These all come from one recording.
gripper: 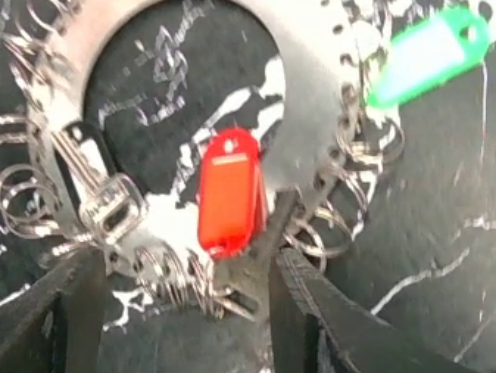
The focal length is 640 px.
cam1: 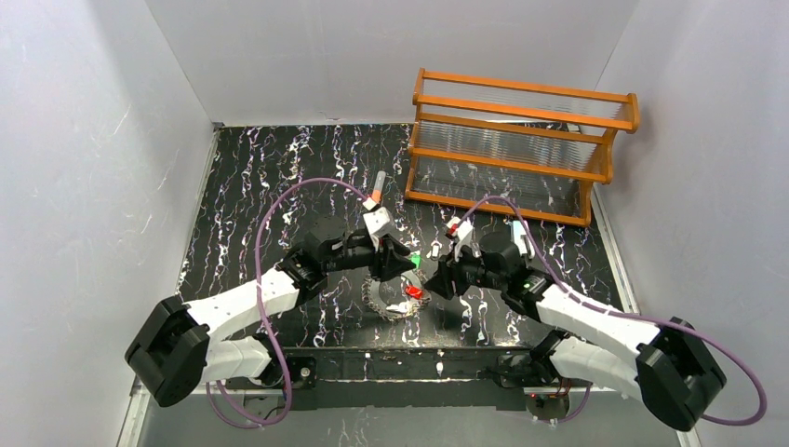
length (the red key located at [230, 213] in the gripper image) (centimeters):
4.7
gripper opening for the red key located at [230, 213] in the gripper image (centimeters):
2.3
